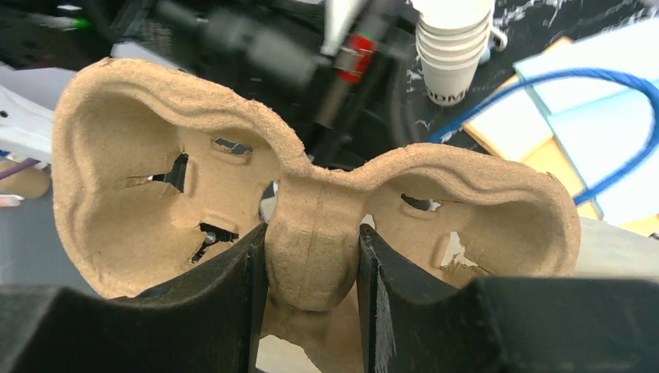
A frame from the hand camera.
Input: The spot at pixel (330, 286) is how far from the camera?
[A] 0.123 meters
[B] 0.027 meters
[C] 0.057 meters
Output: A
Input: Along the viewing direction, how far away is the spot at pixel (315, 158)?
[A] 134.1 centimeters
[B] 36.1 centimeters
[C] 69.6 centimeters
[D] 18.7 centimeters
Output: D
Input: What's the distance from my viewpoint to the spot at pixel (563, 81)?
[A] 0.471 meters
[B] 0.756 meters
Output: A
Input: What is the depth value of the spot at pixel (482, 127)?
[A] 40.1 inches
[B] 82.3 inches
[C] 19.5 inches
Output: C
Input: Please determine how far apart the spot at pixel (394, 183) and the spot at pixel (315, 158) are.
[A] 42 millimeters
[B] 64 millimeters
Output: B
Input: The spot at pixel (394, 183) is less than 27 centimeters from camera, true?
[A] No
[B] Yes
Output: B
